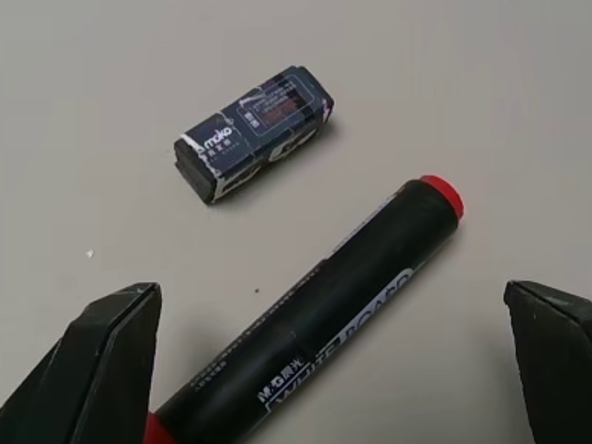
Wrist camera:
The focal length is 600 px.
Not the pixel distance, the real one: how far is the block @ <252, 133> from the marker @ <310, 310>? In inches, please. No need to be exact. About 2in.
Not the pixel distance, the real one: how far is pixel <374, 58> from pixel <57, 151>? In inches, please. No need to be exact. About 4in.
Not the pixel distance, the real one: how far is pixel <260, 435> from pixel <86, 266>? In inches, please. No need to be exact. About 2in.
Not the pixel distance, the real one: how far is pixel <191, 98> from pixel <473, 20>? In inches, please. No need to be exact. About 4in.
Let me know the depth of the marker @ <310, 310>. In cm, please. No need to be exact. About 14cm.
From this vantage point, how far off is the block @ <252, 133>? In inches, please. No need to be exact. About 6in.
